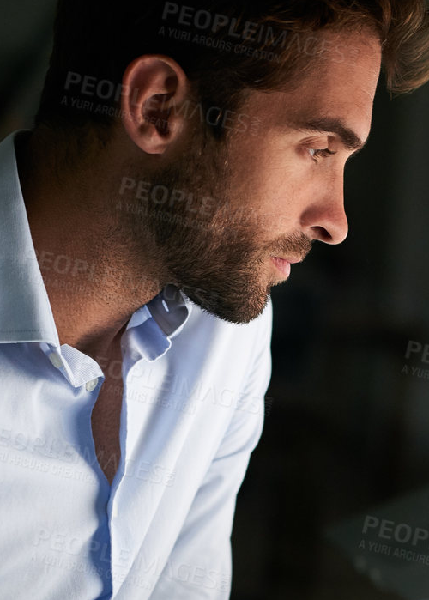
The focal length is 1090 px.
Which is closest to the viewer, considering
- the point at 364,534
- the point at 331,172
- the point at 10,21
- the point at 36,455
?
the point at 36,455

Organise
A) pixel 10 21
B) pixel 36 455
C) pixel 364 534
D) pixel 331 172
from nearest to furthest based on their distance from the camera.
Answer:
pixel 36 455
pixel 331 172
pixel 364 534
pixel 10 21

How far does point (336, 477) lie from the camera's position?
3197mm

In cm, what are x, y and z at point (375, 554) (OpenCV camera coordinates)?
(23, 37, 154)

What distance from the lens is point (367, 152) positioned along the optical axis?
3084 millimetres

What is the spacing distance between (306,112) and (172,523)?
1.48 ft

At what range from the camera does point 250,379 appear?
4.33ft

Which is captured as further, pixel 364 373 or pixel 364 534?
pixel 364 373

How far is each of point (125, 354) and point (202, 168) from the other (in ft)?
0.69

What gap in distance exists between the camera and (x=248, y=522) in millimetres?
3227

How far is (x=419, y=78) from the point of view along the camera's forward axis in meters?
1.41

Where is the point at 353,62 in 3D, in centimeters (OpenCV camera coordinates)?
(15, -24, 115)

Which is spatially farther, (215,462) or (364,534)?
(364,534)

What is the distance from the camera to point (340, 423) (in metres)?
3.18

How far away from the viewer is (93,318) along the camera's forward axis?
1.16 meters

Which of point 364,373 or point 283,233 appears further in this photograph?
point 364,373

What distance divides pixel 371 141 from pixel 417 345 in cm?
59

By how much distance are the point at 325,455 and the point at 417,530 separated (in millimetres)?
1596

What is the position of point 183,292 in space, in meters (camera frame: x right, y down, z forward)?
(-0.03, -0.01, 1.21)

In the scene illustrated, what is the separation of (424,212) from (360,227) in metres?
0.19

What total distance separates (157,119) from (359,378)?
2096 millimetres

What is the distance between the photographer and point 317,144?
1.16 m

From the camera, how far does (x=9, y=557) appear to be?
0.99 meters
